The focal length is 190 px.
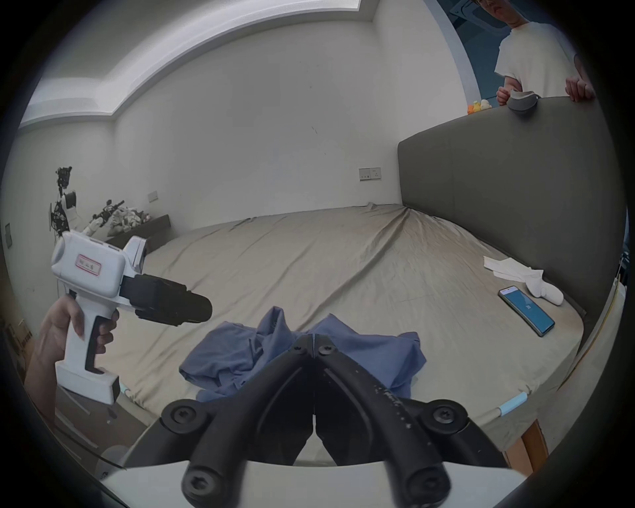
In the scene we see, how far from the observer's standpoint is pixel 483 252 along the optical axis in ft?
1.552

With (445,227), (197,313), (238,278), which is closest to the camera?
(197,313)

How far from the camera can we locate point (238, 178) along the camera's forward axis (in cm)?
140.8

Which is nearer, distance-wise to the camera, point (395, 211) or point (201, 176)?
point (395, 211)

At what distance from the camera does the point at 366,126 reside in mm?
1209

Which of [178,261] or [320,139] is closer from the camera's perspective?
[178,261]

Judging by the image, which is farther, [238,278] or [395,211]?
[395,211]

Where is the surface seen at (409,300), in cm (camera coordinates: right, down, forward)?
(19.4, 9.6, 35.8)

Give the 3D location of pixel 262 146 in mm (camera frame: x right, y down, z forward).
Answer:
(-440, -870, 1301)

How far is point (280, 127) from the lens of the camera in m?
1.242

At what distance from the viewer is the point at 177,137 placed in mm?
1225

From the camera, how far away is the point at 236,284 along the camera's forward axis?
1.693ft

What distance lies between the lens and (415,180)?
1.047m

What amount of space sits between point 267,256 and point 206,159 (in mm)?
1333

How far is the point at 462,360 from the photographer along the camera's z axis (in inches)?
7.93

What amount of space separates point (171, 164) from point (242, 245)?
1.441 metres

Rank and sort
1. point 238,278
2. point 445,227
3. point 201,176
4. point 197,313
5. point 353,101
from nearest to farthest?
1. point 197,313
2. point 238,278
3. point 445,227
4. point 353,101
5. point 201,176

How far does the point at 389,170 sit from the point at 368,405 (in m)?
1.586

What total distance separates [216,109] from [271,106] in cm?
51.4

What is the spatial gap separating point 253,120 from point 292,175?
58.8cm

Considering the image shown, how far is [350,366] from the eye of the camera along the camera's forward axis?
69 mm

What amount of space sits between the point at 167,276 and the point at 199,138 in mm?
1356

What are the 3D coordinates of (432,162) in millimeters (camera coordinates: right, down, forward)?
(605, -489, 795)
